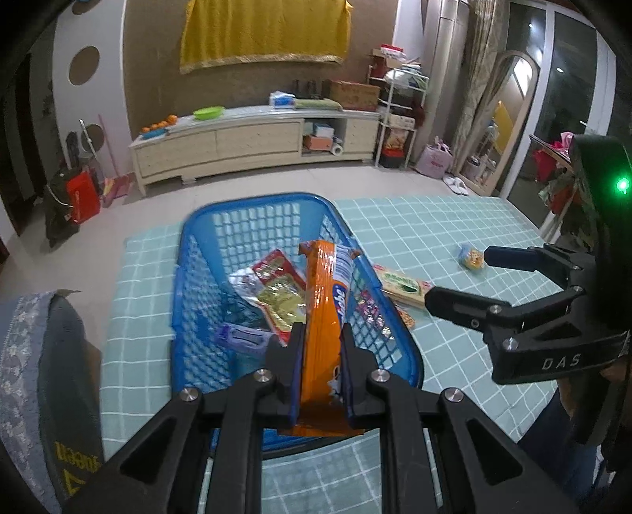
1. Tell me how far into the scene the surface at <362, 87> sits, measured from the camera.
119.3 cm
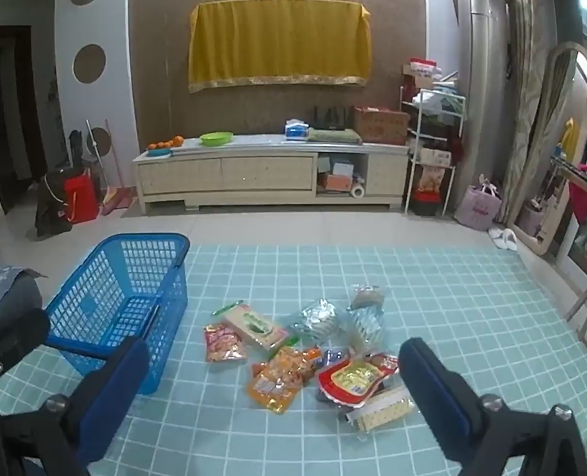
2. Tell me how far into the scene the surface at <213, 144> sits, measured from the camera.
150.5 cm
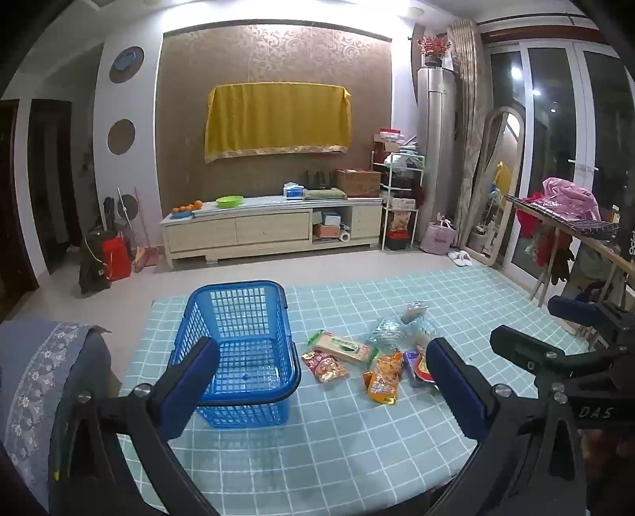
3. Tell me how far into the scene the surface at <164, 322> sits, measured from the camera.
48.6 cm
